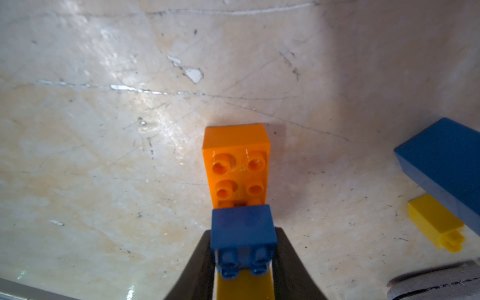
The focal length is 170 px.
Operator: Would a 2 cm gap between the fingers be wide enough for the joined small blue brick @ (244, 235)? Return JSON.
Robot: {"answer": false}
Operator: Taking the joined small blue brick @ (244, 235) as the starting point, is the orange brick @ (235, 146) up or down in the frame? Return JSON.
Robot: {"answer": "up"}
